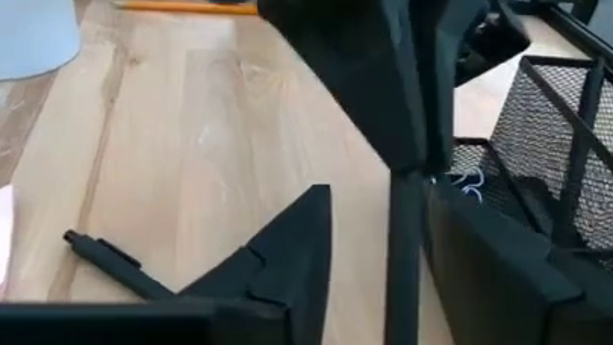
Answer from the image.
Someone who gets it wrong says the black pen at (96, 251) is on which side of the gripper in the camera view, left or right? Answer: right
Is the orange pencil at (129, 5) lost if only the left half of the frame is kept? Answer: no
